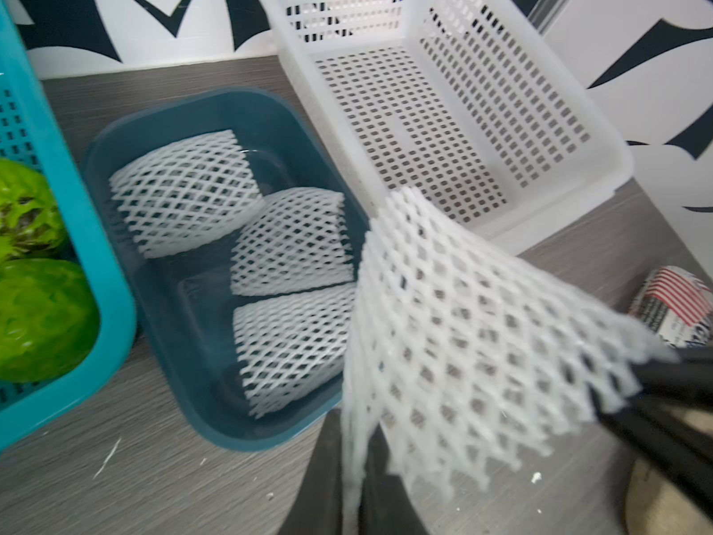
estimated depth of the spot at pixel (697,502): 9 cm.
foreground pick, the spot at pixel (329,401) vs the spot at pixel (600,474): The spot at pixel (329,401).
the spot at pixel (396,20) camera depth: 40 cm.
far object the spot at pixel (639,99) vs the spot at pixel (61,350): The spot at pixel (639,99).
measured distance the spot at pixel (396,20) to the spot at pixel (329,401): 45 cm.
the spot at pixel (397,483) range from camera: 7 cm.
